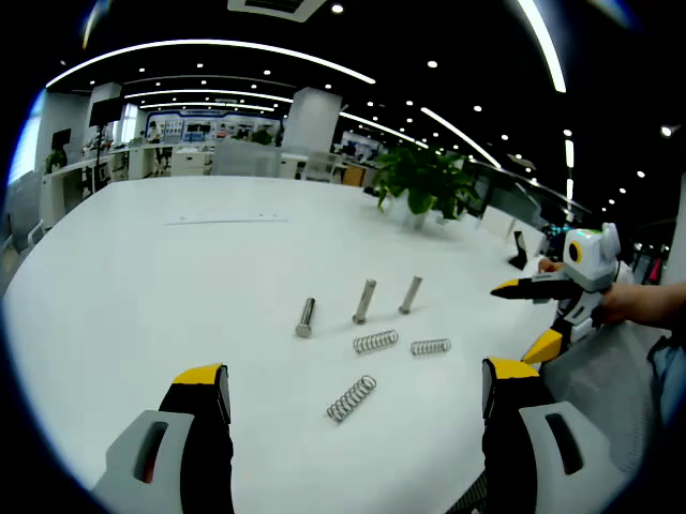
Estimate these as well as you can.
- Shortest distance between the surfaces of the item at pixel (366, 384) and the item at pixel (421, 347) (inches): 2.6
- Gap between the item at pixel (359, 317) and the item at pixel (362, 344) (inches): 1.0
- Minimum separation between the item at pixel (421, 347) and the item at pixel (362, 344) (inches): 0.7
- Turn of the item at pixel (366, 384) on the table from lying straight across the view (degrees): 50
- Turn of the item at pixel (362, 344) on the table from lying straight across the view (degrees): 25
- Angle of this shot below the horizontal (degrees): 26
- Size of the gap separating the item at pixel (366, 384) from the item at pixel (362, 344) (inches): 1.3
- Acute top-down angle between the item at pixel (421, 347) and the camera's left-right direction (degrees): 9
